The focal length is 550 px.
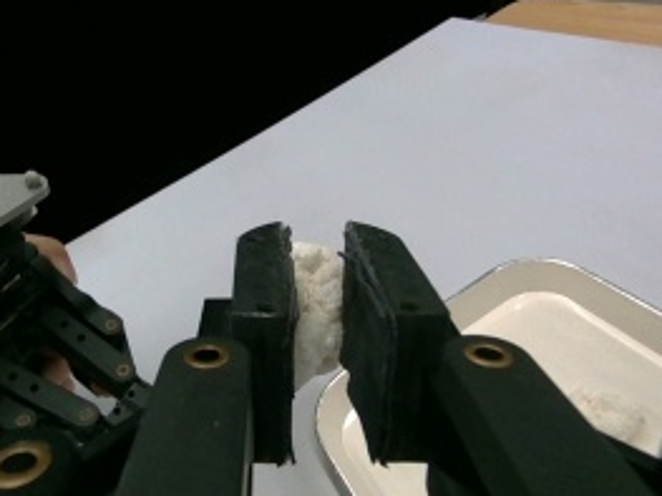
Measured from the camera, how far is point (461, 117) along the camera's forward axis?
1.461 ft

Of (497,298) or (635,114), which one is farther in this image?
(635,114)

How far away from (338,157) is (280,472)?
27.5 centimetres

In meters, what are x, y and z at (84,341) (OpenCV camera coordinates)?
(-0.099, 0.038, 0.211)

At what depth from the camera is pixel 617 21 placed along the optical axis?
20.44 inches

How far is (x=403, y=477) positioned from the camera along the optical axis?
23.8 centimetres

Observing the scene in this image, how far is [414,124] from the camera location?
462 millimetres

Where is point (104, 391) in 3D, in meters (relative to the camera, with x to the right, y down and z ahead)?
(-0.094, 0.060, 0.219)

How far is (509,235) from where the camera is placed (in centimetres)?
33.0

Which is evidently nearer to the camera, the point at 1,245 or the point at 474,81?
the point at 1,245

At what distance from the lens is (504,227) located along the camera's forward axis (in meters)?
0.34

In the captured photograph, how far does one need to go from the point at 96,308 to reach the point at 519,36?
459 millimetres

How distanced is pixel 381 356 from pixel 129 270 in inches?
15.52

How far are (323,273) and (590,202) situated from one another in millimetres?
268

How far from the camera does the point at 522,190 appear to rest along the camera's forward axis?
0.36m

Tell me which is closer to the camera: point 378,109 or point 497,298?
point 497,298

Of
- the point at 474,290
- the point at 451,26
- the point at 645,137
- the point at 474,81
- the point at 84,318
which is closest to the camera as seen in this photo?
the point at 84,318

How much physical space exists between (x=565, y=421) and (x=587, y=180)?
31.6 centimetres

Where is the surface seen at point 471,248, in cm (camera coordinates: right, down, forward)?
(8.1, 0.0, 33.2)

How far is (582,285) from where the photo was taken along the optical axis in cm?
27.0

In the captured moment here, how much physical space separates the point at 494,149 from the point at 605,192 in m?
0.09

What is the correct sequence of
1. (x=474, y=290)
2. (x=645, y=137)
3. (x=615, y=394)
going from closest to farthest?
1. (x=615, y=394)
2. (x=474, y=290)
3. (x=645, y=137)

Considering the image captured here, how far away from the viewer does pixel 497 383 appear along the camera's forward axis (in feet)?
0.22
